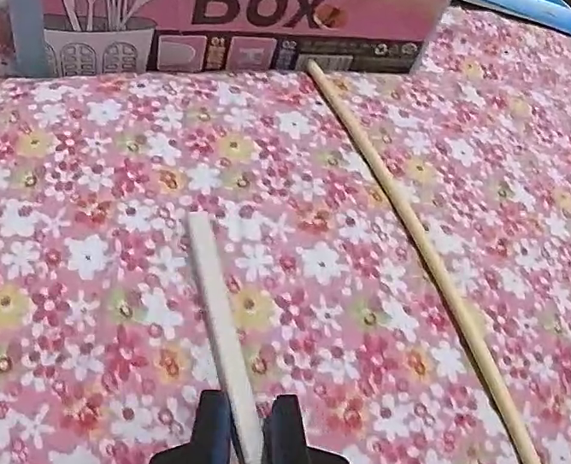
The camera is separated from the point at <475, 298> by 16.1 cm.
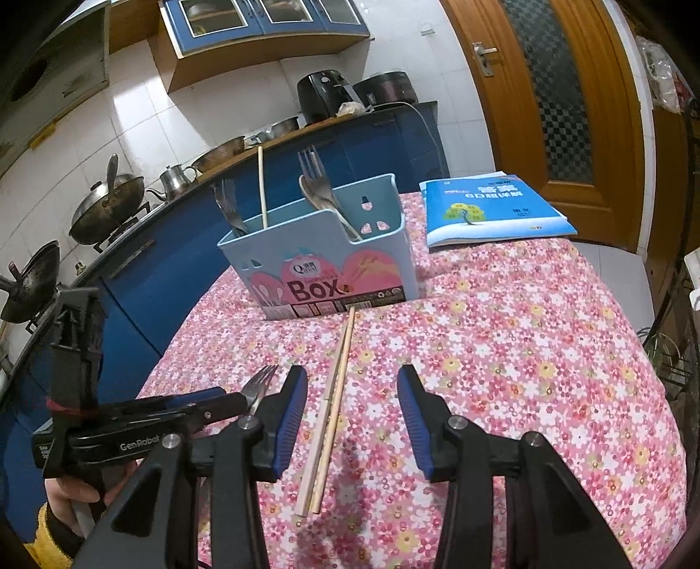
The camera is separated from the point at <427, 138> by 114.0 cm.
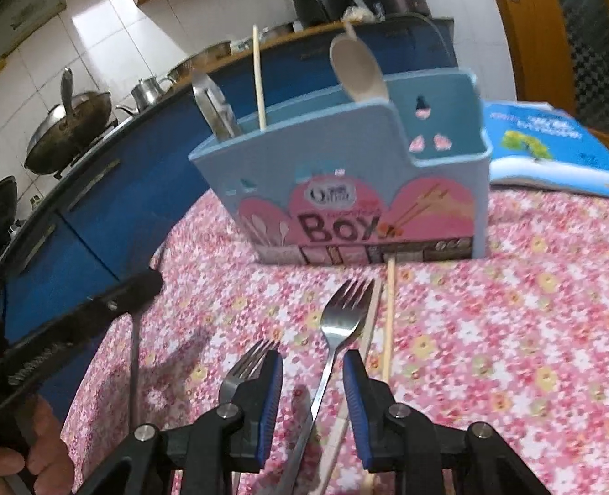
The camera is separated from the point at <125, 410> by 17.1 cm.
